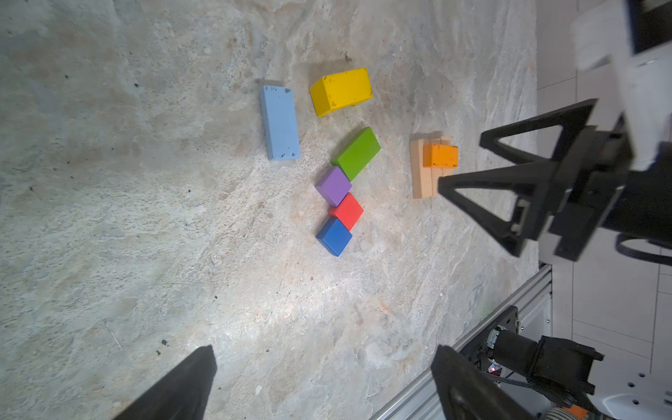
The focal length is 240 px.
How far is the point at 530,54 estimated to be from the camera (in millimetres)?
486

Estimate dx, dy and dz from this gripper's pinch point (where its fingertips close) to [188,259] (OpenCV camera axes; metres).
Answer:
(-0.115, -0.022, 0.108)

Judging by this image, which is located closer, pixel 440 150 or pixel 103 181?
pixel 103 181

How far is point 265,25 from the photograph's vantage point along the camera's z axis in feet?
0.724

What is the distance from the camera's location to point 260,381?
243 mm

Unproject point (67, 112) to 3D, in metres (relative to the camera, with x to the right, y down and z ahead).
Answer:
(-0.175, -0.072, 0.160)

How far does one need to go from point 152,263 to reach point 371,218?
0.233 metres

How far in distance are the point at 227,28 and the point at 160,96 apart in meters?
0.082

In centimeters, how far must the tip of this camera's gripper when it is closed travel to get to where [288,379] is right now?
20.1

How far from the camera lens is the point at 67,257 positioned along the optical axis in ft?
0.540

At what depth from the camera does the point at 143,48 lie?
0.178 meters

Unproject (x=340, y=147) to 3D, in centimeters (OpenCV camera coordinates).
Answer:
(1.8, -8.2, 27.1)

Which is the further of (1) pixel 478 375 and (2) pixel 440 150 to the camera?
(2) pixel 440 150

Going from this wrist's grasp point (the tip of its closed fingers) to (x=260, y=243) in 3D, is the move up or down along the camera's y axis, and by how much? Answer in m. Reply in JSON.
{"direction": "up", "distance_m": 0.032}

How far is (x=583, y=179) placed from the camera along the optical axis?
142mm

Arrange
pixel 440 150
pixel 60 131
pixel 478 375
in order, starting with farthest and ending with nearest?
pixel 440 150 > pixel 60 131 > pixel 478 375

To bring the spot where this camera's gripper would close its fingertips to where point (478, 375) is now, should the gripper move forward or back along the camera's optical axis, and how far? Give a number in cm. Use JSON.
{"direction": "back", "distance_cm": 2.0}

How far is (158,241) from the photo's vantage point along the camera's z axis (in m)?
0.191

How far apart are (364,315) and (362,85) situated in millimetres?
256

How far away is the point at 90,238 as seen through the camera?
0.170m

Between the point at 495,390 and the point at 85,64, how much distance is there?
0.914ft

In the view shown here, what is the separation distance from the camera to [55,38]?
155 millimetres

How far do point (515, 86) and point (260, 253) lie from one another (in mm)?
577

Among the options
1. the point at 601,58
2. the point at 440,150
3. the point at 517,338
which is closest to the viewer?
the point at 601,58

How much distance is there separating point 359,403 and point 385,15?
0.468 meters

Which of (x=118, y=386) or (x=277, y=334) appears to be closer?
(x=118, y=386)

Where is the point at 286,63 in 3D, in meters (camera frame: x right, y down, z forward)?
(-0.037, -0.149, 0.233)
